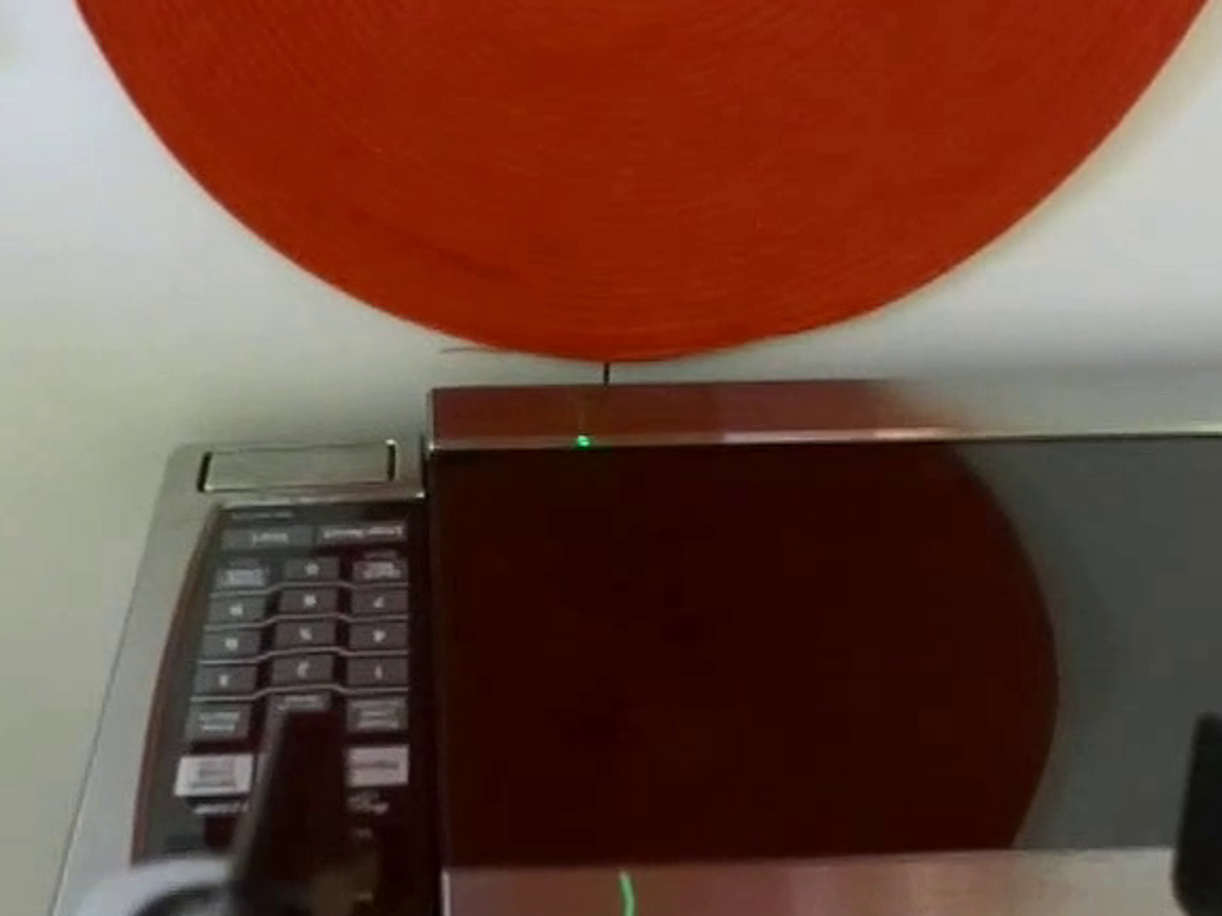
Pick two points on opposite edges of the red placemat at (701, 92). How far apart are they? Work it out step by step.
Actual span ≈ 32.0 cm
Edges: (130, 92), (1140, 92)
Span in pixels = 1140 - 130 = 1010 px
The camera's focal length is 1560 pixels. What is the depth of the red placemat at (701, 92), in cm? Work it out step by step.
Distance from the camera = focal length · actual span / span in pixels = 1560 · 32.0 / 1010 = 49.4 cm
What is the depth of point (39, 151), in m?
0.507
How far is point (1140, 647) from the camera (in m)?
0.412
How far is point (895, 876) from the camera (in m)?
0.337
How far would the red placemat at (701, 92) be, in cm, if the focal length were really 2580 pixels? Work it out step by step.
Distance from the camera = focal length · actual span / span in pixels = 2580 · 32.0 / 1010 = 81.7 cm
